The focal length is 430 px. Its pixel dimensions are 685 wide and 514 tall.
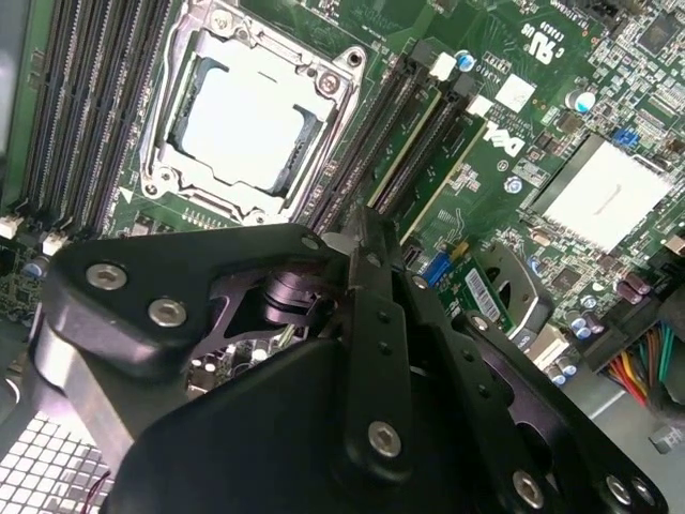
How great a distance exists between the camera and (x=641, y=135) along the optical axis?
188 mm

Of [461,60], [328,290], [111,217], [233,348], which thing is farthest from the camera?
[233,348]

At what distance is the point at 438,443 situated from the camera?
0.077 metres

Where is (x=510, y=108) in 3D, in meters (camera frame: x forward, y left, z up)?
(0.182, -0.073, 0.063)

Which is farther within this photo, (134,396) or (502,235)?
(502,235)

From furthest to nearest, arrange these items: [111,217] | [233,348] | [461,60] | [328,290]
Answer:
[233,348]
[111,217]
[461,60]
[328,290]

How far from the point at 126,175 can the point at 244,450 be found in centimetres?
17.2

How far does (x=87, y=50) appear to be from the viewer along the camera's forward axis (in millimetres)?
167

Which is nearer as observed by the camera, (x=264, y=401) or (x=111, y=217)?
(x=264, y=401)

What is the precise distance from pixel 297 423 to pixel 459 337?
0.052 meters

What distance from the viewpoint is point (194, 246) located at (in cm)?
9.2

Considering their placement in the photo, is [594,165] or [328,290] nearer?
[328,290]

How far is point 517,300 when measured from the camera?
160 millimetres

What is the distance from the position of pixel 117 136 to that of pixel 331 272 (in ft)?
0.417

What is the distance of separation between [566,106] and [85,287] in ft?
0.632

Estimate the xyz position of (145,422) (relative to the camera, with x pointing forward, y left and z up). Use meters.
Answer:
(0.064, 0.030, -0.026)

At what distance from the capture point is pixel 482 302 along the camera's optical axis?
17.4 cm

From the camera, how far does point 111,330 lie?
67 mm

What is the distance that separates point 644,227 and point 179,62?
23.1 centimetres

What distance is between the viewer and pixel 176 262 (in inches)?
3.34

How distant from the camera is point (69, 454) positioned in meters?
0.201

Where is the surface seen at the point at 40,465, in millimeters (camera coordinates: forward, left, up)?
(191, 137, -97)

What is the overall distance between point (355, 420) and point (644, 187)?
0.192 meters
